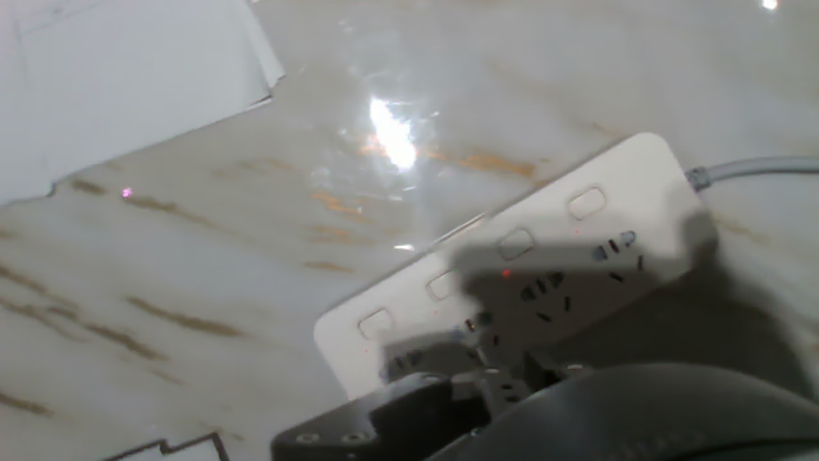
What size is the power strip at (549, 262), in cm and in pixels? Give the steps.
Actual span ≈ 20.4 cm
Opposite edges: (339, 378), (690, 186)
Apparent span = √((690 - 339)² + (378 - 186)²) = 400 px
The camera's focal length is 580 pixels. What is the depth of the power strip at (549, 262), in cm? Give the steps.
Distance from the camera = focal length · actual span / apparent span = 580 · 20.4 / 400 = 29.6 cm
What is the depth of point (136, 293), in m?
0.33
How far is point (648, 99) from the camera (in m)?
0.32
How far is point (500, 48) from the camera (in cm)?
31.5
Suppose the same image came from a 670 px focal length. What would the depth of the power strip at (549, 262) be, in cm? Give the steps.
Distance from the camera = focal length · actual span / apparent span = 670 · 20.4 / 400 = 34.2 cm
